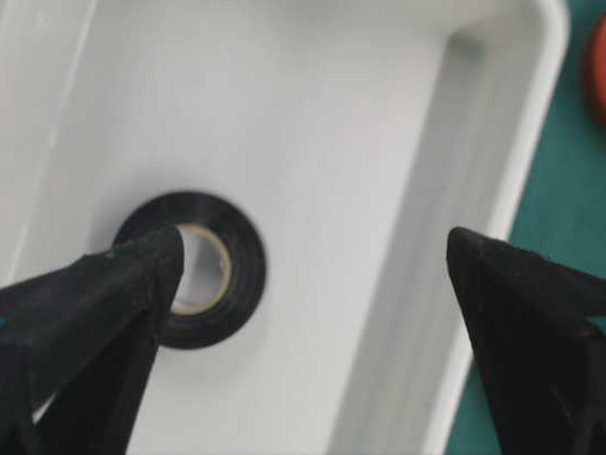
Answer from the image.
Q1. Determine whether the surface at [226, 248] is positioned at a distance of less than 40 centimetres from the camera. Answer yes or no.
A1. yes

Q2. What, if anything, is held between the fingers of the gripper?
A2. Nothing

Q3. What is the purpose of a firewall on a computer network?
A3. A firewall monitors network traffic and blocks connections that are not permitted.

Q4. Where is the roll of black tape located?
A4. The roll of black tape is inside the white container.

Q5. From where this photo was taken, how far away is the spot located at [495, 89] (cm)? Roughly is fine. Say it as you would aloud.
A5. thirty-one centimetres

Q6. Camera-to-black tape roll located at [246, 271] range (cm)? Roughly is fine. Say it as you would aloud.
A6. thirty centimetres

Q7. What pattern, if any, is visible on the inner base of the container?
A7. None; it is plain

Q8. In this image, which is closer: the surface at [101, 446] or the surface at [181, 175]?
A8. the surface at [101, 446]

